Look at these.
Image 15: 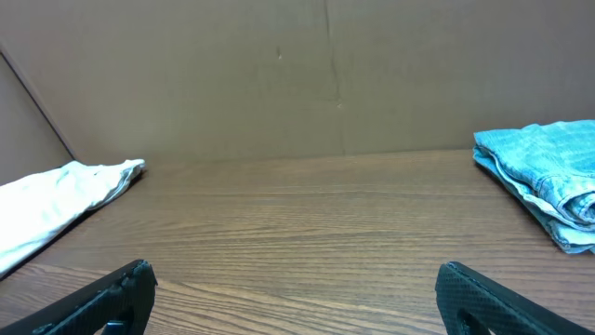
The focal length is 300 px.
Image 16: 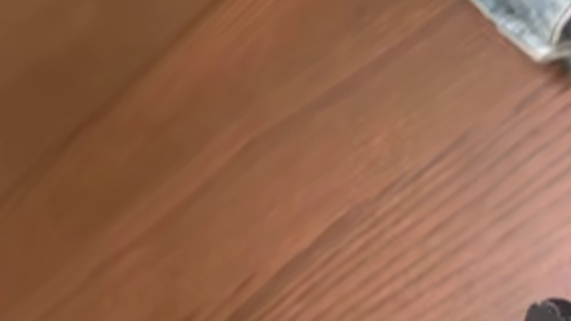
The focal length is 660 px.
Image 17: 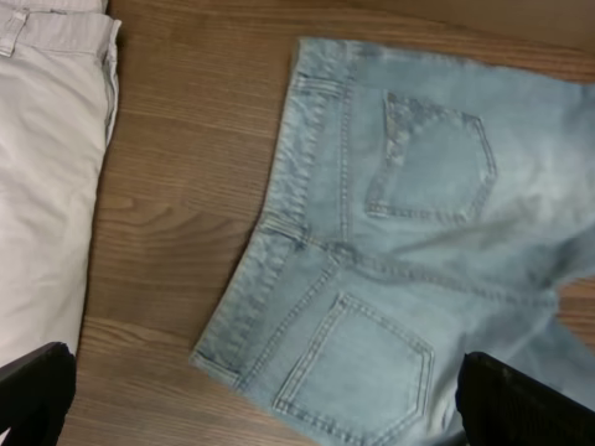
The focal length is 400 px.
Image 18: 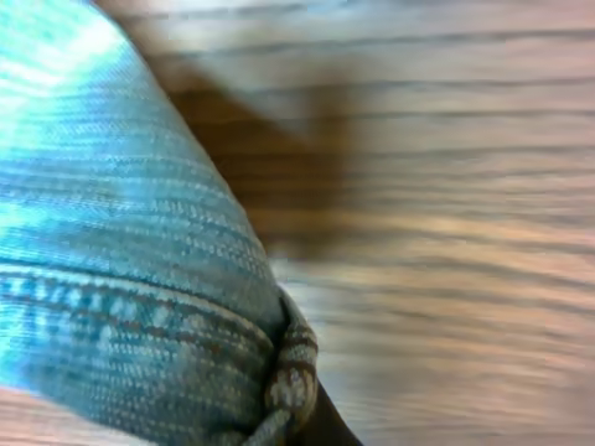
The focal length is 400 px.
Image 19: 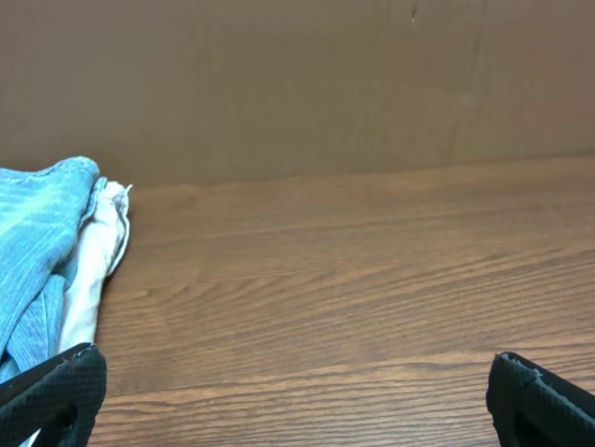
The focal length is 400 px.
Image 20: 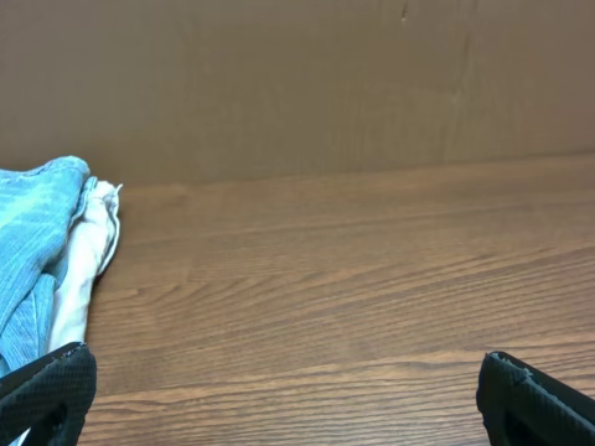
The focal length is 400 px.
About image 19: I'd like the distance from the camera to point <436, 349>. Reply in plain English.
32.0 cm or so.
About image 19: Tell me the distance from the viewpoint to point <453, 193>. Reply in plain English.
56.4 cm from the camera.
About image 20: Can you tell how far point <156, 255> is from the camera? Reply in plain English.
44.0 cm, roughly.
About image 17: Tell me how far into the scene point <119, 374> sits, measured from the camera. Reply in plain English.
About 38.3 cm from the camera.
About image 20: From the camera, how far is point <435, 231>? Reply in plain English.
Looks like 48.1 cm.
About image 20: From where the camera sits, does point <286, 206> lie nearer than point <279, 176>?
Yes
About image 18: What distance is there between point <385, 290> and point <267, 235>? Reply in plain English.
Close to 3.9 cm.
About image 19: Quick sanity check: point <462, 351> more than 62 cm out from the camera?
No
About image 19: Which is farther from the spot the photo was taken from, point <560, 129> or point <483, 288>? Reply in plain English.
Point <560, 129> is deeper.
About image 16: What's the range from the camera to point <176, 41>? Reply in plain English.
Looks like 64.1 cm.
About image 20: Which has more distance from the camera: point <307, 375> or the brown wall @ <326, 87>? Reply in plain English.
Probably the brown wall @ <326, 87>.
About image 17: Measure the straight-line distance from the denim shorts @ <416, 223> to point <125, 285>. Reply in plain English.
30.2 cm or so.
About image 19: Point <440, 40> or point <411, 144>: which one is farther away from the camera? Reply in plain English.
Point <411, 144> is further away.
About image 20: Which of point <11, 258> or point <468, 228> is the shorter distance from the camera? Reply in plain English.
Closer: point <11, 258>
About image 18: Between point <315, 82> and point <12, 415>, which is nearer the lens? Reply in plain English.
That would be point <315, 82>.
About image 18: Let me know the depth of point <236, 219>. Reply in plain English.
The camera is 10.8 cm from point <236, 219>.
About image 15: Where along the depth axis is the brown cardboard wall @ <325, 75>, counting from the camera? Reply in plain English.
I'd say 57.3 cm.
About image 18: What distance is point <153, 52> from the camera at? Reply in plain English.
It's roughly 9.6 cm from the lens.
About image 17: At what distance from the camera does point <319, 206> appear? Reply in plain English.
Around 41.8 cm.
